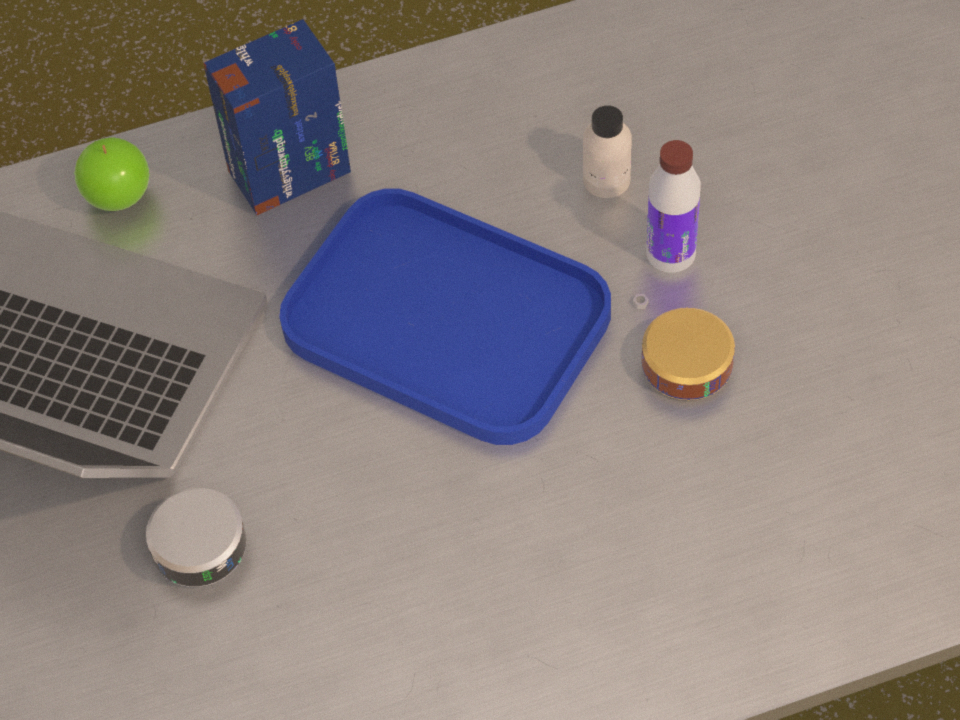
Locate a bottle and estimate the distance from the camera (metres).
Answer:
[673, 209], 1.929 metres

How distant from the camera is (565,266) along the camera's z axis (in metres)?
2.002

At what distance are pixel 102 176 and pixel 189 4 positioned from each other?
146.8 cm

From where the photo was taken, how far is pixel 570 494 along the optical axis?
188.1 cm

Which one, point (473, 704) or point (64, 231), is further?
point (64, 231)

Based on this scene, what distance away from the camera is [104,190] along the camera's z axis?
203.4cm

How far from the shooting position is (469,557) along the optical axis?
1850mm

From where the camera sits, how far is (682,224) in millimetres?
1949

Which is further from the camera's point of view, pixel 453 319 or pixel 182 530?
pixel 453 319

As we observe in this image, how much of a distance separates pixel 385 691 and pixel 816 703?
367 mm

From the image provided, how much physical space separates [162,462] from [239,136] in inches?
12.45

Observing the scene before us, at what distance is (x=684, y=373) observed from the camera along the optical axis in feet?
6.250

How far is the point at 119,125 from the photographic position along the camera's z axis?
3.300m

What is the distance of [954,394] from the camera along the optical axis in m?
1.921

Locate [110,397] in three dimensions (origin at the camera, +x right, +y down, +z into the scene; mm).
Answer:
(-343, 35, 1945)

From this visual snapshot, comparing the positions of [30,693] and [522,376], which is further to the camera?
[522,376]

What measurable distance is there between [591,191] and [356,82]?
0.283 m

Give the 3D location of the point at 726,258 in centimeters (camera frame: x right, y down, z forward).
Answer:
(23.7, -9.8, 201.7)
